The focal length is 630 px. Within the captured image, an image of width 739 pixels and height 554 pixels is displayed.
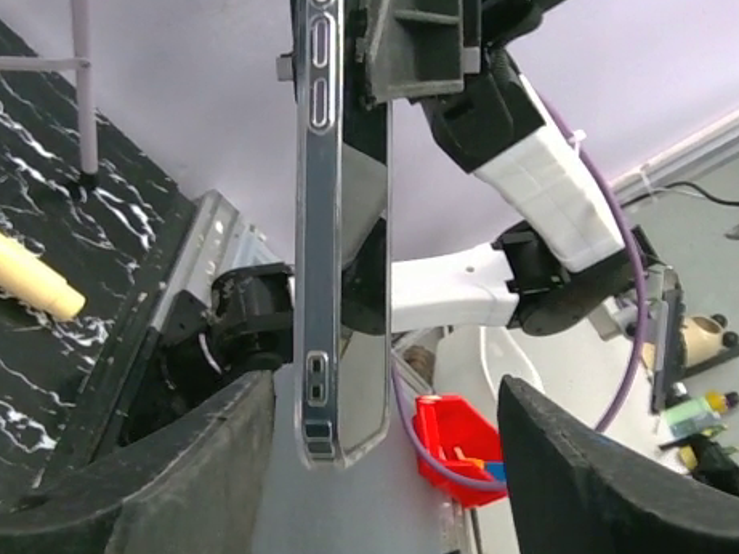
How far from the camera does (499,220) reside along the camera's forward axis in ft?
2.705

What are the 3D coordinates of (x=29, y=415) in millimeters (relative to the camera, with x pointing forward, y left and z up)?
(449, 243, -99)

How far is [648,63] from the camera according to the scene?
69.2 cm

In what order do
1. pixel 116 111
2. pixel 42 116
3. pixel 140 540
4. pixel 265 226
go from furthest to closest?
pixel 265 226
pixel 116 111
pixel 42 116
pixel 140 540

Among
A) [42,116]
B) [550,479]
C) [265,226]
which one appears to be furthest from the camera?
[265,226]

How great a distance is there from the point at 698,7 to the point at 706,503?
72.4cm

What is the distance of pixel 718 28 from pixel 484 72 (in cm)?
48.2

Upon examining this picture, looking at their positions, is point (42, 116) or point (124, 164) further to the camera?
point (124, 164)

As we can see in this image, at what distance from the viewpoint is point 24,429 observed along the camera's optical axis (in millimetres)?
440

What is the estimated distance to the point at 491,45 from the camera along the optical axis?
1.104 ft

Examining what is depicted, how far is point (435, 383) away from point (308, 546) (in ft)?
2.211

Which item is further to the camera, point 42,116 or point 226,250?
point 226,250

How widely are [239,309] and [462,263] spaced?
0.194 metres

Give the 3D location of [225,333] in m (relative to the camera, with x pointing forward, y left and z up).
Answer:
(0.506, 0.115, -0.046)

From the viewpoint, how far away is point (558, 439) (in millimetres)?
98

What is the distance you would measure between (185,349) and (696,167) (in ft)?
1.994

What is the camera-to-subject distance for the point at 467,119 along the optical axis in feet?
1.157

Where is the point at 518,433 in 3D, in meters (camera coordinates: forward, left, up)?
(0.122, -0.030, -0.031)

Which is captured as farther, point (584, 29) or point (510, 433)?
point (584, 29)

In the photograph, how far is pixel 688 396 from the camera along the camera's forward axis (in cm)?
253.3

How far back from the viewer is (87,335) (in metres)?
0.529

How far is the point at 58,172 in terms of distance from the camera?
598 millimetres

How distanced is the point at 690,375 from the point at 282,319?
2.711 metres
